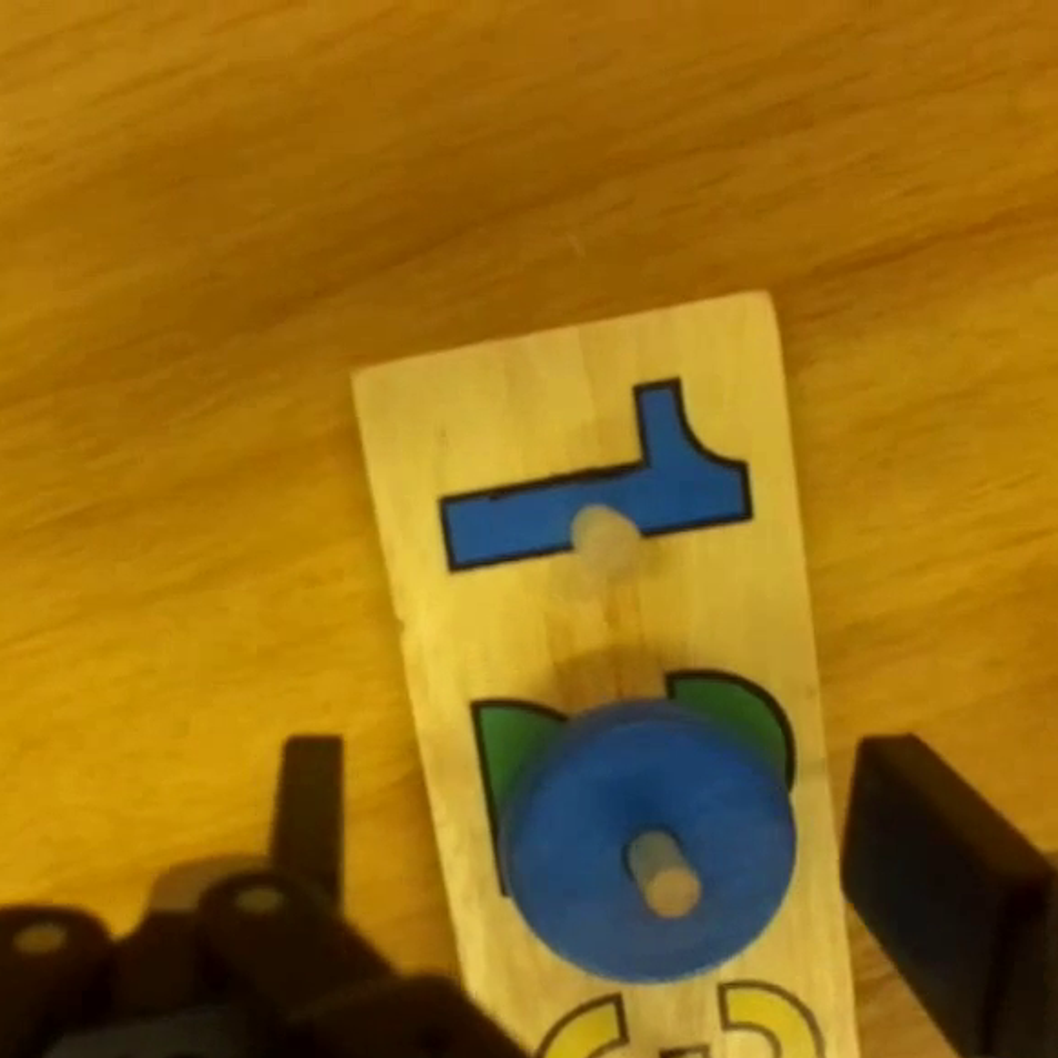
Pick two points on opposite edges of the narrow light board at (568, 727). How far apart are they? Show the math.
True size ~ 5.4 cm
Edge pixels: (421, 749), (818, 692)
Apparent size = sqrt((818 - 421)**2 + (749 - 692)**2) = 401 px
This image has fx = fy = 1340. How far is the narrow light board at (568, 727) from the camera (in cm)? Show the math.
Depth = focal length * true size / apparent size = 1340 * 5.4 / 401 = 18.0 cm
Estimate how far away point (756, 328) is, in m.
0.170
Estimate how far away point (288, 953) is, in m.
0.112
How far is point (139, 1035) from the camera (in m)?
0.111
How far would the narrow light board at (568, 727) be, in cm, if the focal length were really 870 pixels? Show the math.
Depth = focal length * true size / apparent size = 870 * 5.4 / 401 = 11.7 cm
